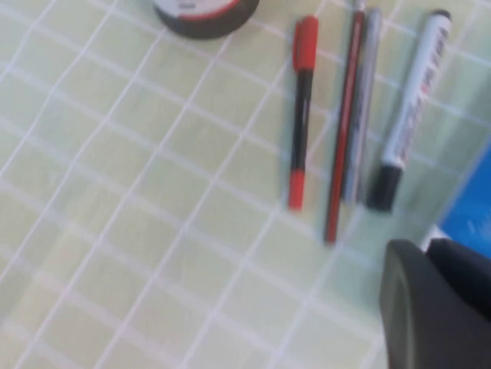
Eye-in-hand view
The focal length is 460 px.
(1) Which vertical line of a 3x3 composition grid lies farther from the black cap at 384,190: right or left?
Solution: left
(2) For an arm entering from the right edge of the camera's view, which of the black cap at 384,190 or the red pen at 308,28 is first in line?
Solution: the black cap
